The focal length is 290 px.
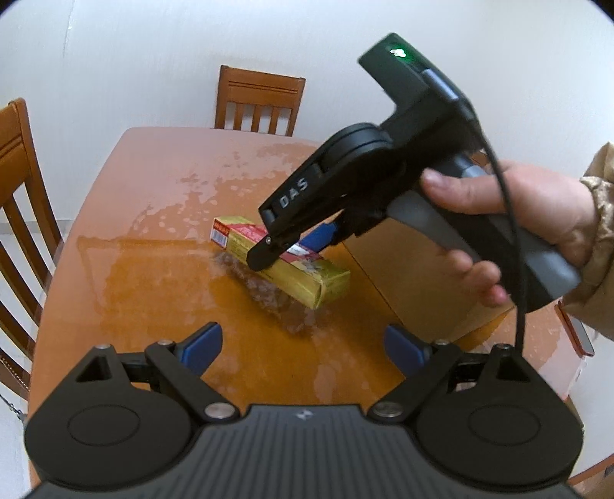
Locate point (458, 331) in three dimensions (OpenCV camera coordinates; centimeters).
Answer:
(15.8, 7.6, 25.4)

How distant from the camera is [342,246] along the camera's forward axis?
14.95 inches

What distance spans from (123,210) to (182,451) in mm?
352

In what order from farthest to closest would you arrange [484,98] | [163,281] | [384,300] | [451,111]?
[484,98] > [384,300] > [163,281] > [451,111]

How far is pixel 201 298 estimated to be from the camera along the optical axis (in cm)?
25.2

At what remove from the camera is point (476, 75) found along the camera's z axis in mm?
1155

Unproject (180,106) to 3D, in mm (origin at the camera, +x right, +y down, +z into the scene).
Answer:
(-516, -630, 987)

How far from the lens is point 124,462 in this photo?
0.117 ft

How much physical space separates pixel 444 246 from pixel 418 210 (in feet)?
0.09

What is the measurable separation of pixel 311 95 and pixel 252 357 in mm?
1243

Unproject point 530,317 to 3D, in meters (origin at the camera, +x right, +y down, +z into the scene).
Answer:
(0.409, 0.108, 0.385)

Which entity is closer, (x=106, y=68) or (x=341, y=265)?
(x=341, y=265)

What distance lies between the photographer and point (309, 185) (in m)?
0.16

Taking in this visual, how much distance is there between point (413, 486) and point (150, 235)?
32.8cm

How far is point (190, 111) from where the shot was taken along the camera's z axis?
1022 mm

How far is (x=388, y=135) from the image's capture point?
14.1 centimetres

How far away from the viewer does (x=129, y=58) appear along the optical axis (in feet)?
2.48

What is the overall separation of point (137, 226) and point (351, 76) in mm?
1242

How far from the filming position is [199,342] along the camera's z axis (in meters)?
0.11

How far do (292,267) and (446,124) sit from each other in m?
0.15

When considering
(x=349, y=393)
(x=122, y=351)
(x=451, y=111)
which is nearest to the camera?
(x=451, y=111)

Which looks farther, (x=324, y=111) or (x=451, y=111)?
(x=324, y=111)
